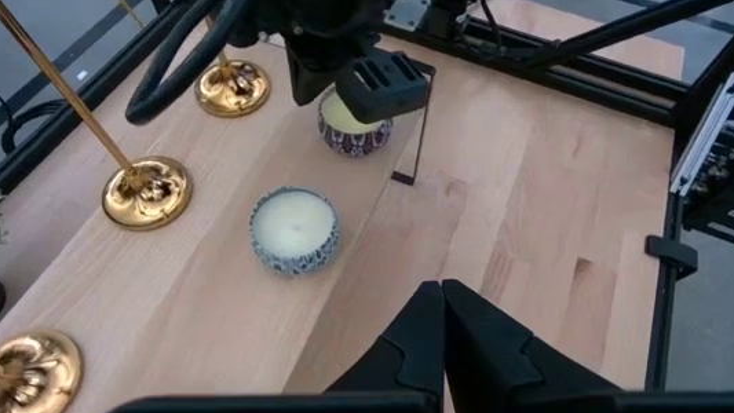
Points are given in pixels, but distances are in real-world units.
How much is the distance from pixel (420, 105) to pixel (331, 103)?
Approximately 11.2 centimeters.
Determine whether pixel (331, 103) is positioned at a distance of less than 30 centimeters from the camera. Return a boolean.
False
Between pixel (108, 6) and pixel (515, 274), what's closest to the camera?
Pixel (515, 274).
Less than 60 centimeters from the camera: is that where pixel (420, 105) is? Return a boolean.
True
Compute the depth of pixel (13, 95) in camera coordinates.
Approximately 182.7 centimeters.
